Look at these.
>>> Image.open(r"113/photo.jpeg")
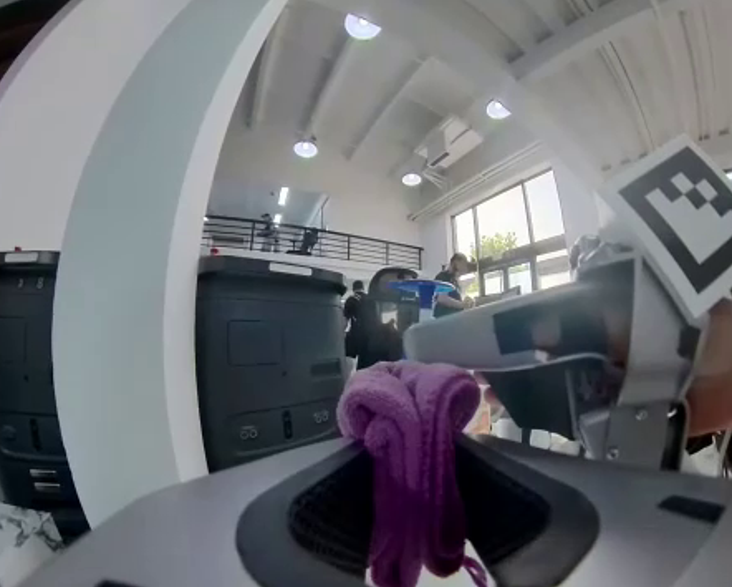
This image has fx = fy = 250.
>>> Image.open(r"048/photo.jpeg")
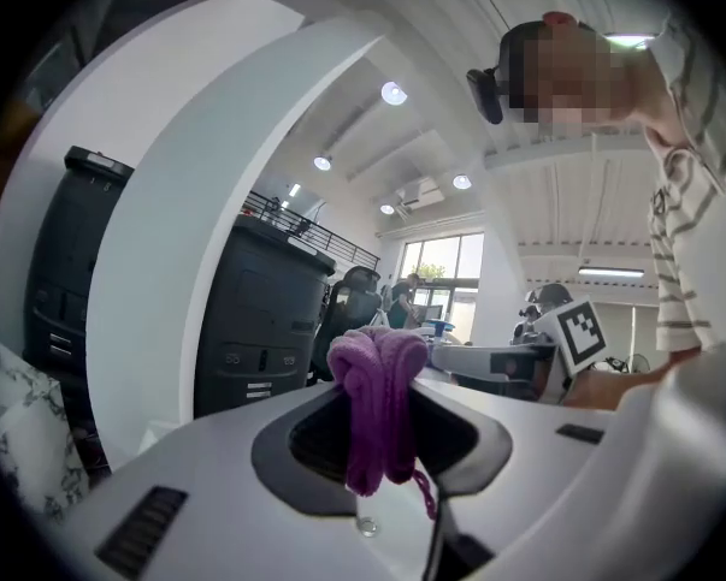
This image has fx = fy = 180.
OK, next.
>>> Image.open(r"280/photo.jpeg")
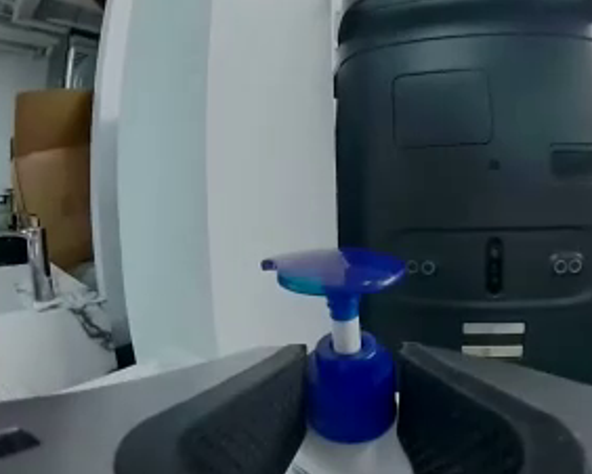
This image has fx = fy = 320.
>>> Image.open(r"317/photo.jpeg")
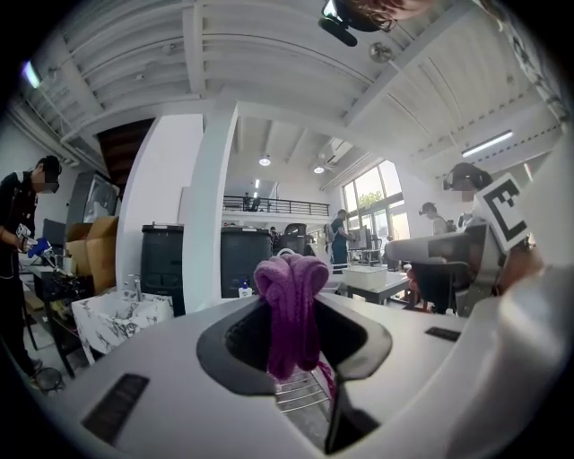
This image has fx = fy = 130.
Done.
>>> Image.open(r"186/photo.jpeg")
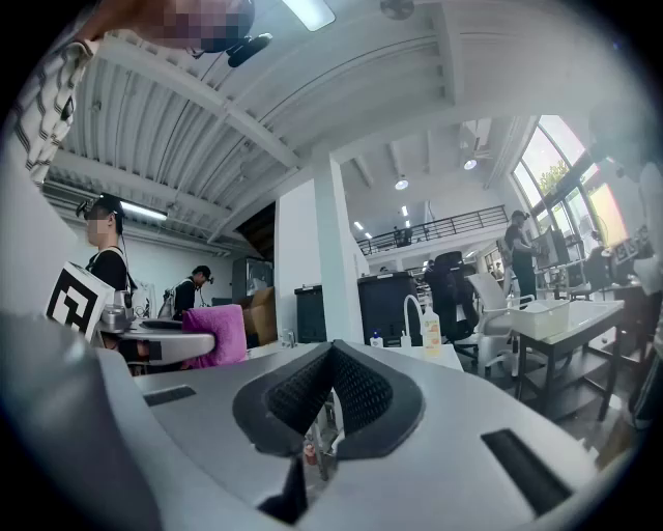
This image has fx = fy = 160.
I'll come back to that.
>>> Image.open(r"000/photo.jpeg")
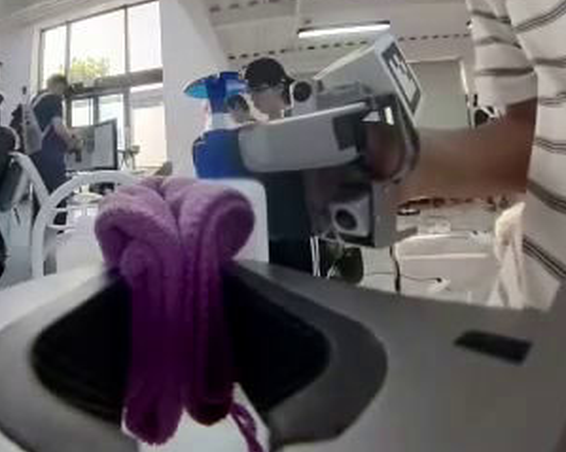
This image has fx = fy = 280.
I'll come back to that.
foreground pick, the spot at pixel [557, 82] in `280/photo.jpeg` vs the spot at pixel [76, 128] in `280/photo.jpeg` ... the spot at pixel [557, 82] in `280/photo.jpeg`
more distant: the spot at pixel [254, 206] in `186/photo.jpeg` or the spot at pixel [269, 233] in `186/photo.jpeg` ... the spot at pixel [269, 233] in `186/photo.jpeg`
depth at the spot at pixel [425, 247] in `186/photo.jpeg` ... 5.41 m
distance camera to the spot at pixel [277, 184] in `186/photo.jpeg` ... 1.87 m
